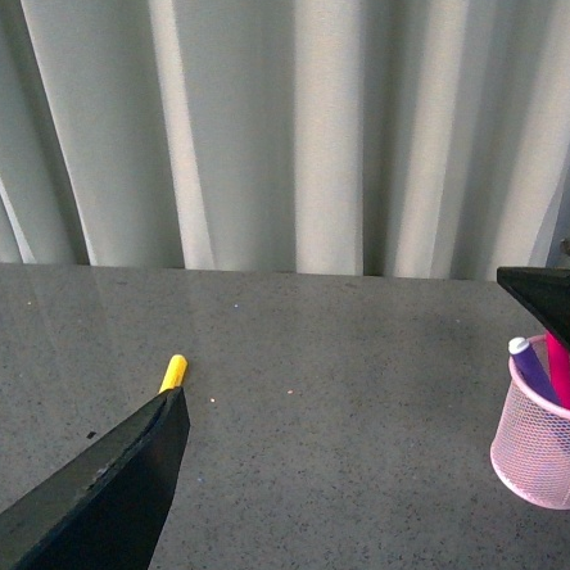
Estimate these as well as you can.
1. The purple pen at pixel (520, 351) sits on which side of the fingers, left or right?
right
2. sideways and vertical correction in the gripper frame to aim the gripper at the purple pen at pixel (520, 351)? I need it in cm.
11.5 to the right, 13.7 down
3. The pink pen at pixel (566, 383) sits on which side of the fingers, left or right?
right
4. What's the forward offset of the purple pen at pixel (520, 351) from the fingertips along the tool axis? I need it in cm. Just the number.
21.2
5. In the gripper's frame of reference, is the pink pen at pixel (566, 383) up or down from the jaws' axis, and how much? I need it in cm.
16.2 down
